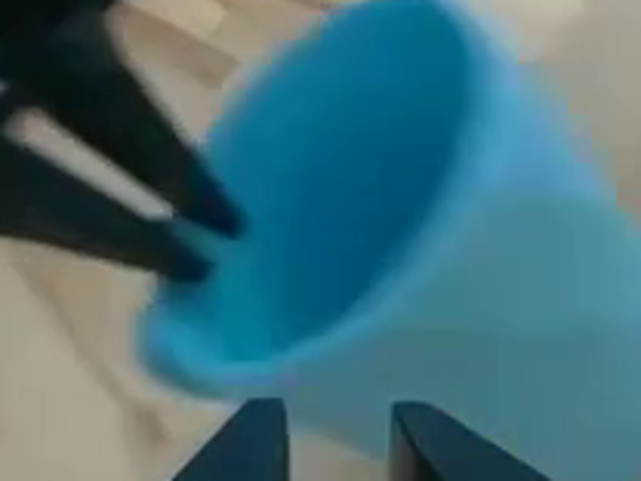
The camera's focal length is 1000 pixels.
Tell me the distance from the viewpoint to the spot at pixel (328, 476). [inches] 11.3
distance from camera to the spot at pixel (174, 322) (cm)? 20.1
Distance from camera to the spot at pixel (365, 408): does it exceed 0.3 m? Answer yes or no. no
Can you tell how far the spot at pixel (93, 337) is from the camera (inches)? 19.2
